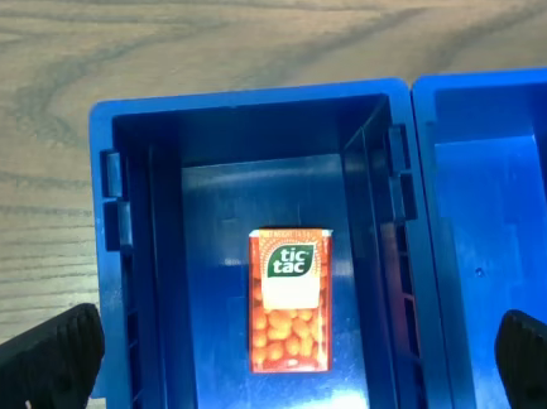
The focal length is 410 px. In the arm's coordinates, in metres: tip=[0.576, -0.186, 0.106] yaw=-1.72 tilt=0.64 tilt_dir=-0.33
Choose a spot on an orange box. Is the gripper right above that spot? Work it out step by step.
Orange box: pixel (289, 251)
Where the gripper would land: (281, 302)
Error right in the picture: about 0.003 m
Error up in the picture: about 0.019 m
Picture right, in the arm's axes = (cos(yaw), sin(yaw)) = (cos(-1.72), sin(-1.72)) = (-0.149, -0.989)
Picture up, in the arm's axes = (-sin(yaw), cos(yaw)) = (0.989, -0.149)
Move = error right * picture right + error up * picture up = 0.003 * (-0.149, -0.989) + 0.019 * (0.989, -0.149) = (0.018, -0.006) m
Target = tip + move = (0.576, -0.186) + (0.018, -0.006) = (0.594, -0.192) m
Distance to move = sqrt(0.018^2 + (-0.006)^2) = 0.019 m
Lined up (within 0.02 m)? 0.019 < 0.02, so yes
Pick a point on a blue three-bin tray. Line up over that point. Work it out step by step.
Blue three-bin tray: pixel (499, 186)
Where the gripper would land: (281, 302)
Error right in the picture: about 0.112 m
Error up in the picture: about 0.053 m
Picture right, in the arm's axes = (cos(yaw), sin(yaw)) = (cos(-1.72), sin(-1.72)) = (-0.149, -0.989)
Picture up, in the arm's axes = (-sin(yaw), cos(yaw)) = (0.989, -0.149)
Move = error right * picture right + error up * picture up = 0.112 * (-0.149, -0.989) + 0.053 * (0.989, -0.149) = (0.036, -0.119) m
Target = tip + move = (0.576, -0.186) + (0.036, -0.119) = (0.612, -0.305) m
Distance to move = sqrt(0.036^2 + (-0.119)^2) = 0.124 m
Lined up to begin with (within 0.02 m)? 0.124 >= 0.02, so no
